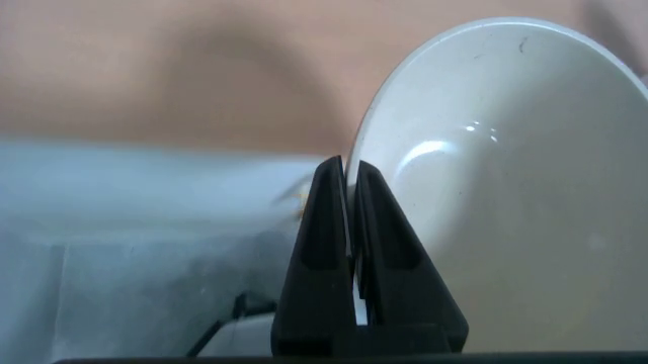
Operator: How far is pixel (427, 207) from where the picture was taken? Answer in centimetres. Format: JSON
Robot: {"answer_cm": 15.7}
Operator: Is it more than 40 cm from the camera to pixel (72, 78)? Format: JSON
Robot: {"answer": false}
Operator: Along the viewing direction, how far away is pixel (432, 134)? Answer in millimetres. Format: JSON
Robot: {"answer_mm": 152}
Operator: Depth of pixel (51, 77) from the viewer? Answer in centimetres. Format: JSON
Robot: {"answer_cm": 16.1}
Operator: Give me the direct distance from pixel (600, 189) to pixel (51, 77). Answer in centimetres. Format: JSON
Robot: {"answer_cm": 25.7}
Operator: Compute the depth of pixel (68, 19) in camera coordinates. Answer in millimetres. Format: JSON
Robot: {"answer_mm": 173}
